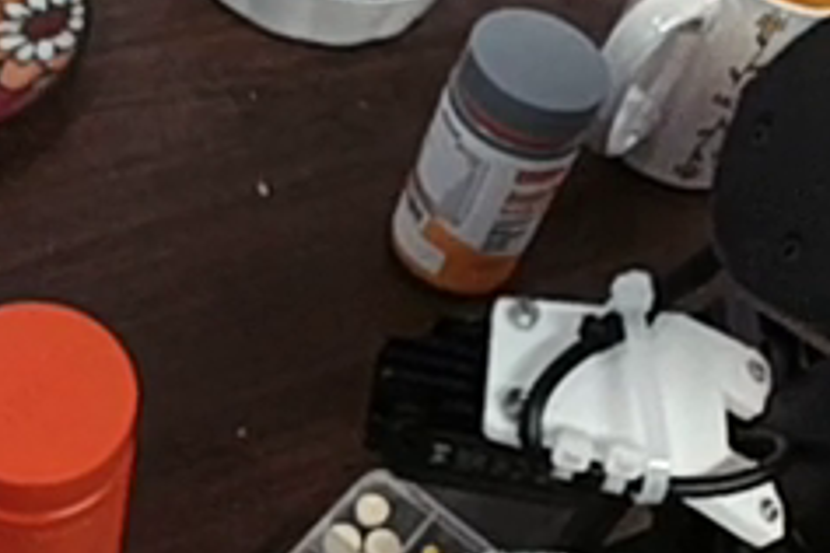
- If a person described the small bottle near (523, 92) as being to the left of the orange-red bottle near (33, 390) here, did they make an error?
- yes
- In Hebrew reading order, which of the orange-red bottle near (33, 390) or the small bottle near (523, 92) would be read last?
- the orange-red bottle
